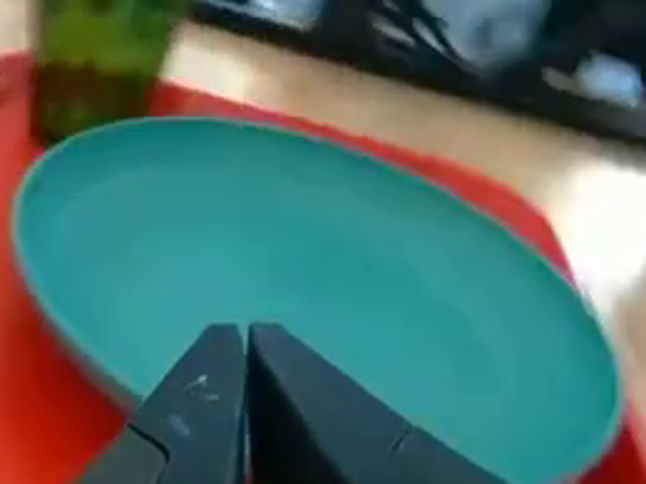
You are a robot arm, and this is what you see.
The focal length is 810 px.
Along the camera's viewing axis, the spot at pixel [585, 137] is 73.1 cm out.
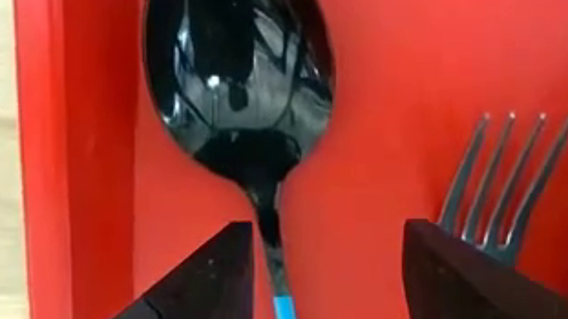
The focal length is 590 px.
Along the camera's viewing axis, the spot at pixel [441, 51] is 14.6 cm out.
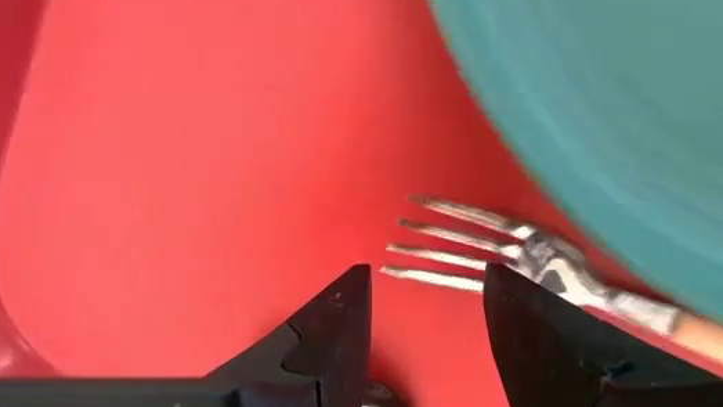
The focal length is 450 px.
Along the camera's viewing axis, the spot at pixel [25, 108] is 13.0 cm out.
